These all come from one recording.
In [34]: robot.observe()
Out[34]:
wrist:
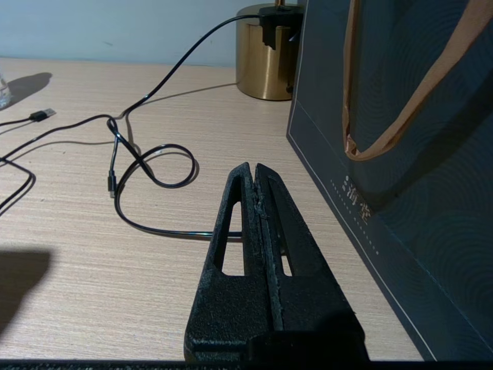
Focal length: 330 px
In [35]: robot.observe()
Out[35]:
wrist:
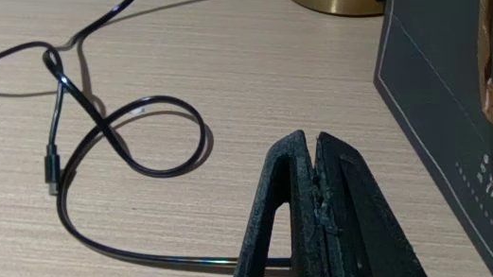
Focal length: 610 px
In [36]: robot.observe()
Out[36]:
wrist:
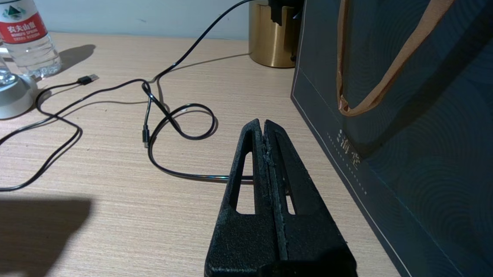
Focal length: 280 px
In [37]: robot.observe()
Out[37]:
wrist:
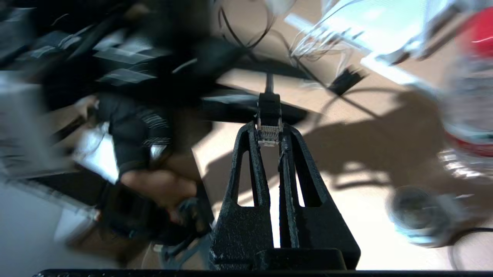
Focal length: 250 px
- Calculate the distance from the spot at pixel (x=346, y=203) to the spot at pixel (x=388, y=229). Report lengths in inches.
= 2.5
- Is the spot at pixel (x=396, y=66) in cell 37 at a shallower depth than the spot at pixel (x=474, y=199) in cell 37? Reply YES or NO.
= NO
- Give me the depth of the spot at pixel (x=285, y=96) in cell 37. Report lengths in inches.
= 20.7
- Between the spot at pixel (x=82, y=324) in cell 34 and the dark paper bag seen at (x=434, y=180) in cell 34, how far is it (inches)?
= 9.6
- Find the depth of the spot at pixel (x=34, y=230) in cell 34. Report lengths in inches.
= 11.3
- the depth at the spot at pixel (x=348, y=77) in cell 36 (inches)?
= 9.8
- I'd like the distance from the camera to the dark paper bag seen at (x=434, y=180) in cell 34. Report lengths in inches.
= 7.3
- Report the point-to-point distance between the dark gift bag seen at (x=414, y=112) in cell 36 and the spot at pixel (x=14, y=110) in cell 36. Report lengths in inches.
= 18.4
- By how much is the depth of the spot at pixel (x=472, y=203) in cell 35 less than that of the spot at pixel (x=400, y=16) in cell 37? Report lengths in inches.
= 4.3
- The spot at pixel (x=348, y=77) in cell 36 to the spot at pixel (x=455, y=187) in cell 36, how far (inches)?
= 4.8
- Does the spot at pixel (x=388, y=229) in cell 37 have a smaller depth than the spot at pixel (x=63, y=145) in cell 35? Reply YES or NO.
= YES
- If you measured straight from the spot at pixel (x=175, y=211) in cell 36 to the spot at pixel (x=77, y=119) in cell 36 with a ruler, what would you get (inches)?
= 8.6
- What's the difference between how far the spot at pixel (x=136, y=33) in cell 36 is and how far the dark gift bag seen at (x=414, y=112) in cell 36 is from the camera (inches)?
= 15.8
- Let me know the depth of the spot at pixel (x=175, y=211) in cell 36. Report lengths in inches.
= 10.4
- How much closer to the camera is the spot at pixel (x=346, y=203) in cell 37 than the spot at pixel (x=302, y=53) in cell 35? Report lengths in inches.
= 3.0
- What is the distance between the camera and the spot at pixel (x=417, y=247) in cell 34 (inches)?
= 8.3
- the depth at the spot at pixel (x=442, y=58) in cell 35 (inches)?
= 11.7
